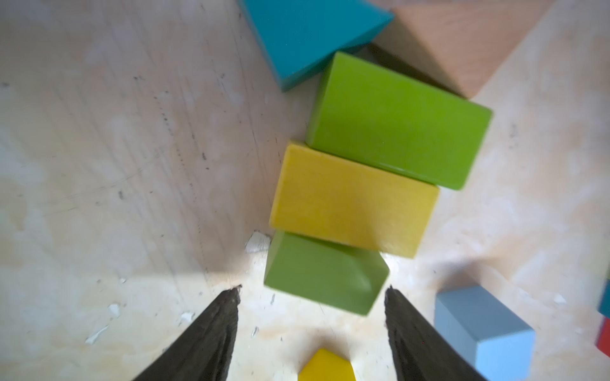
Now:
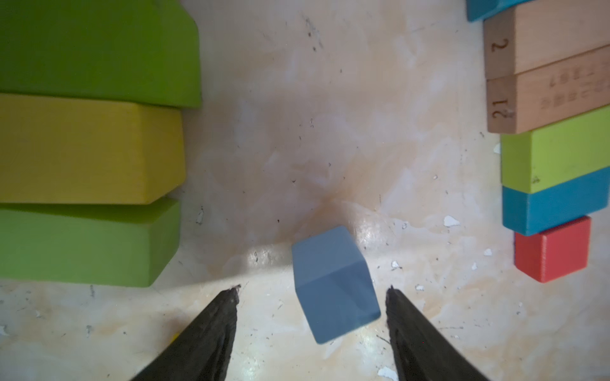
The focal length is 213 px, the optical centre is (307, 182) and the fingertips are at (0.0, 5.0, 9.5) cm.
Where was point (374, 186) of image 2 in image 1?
[514, 259]
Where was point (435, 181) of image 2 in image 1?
[559, 265]
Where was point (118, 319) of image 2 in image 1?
[281, 327]
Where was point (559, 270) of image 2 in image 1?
out of view
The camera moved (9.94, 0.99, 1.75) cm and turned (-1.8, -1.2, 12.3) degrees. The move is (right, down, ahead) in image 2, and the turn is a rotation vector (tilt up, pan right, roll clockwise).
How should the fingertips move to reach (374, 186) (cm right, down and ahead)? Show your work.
In image 1: (514, 259)
Lens distortion: small
Without the rotation = (514, 259) rotated by (1.8, 1.2, -12.3) degrees = (532, 206)
Shift in x = 532 - 374 = 158 px
Pixels from centre = 532 - 307 = 225 px
Depth = (focal length * move right - pixels from centre * move ahead) / shift = (213 * 9.94 - 225 * 1.75) / 158 = (2117.22 - 393.75) / 158 = 1723.47 / 158 = 10.9 cm
Right of the camera = (x - centre x) * depth / focal length = (374 - 307) * 10.9 / 213 = 3.4 cm
Down from the camera = (y - centre y) * depth / focal length = (186 - 182) * 10.9 / 213 = 0.2 cm
From the fingertips = (right, down, depth) - fingertips = (3.4, 0.2, 10.9) - (0.0, 5.0, 9.5) = (3.4, -4.8, 1.4) cm
Between the fingers? no
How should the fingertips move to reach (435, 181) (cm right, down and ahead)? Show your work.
In image 1: (559, 265)
Lens distortion: small
Without the rotation = (559, 265) rotated by (1.8, 1.2, -12.3) degrees = (579, 203)
Shift in x = 579 - 435 = 144 px
Pixels from centre = 579 - 307 = 272 px
Depth = (focal length * move right - pixels from centre * move ahead) / shift = (213 * 9.94 - 272 * 1.75) / 144 = (2117.22 - 476) / 144 = 1641.22 / 144 = 11.4 cm
Right of the camera = (x - centre x) * depth / focal length = (435 - 307) * 11.4 / 213 = 6.9 cm
Down from the camera = (y - centre y) * depth / focal length = (181 - 182) * 11.4 / 213 = -0.1 cm
From the fingertips = (right, down, depth) - fingertips = (6.9, -0.1, 11.4) - (0.0, 5.0, 9.5) = (6.9, -5.1, 1.9) cm
Between the fingers? no
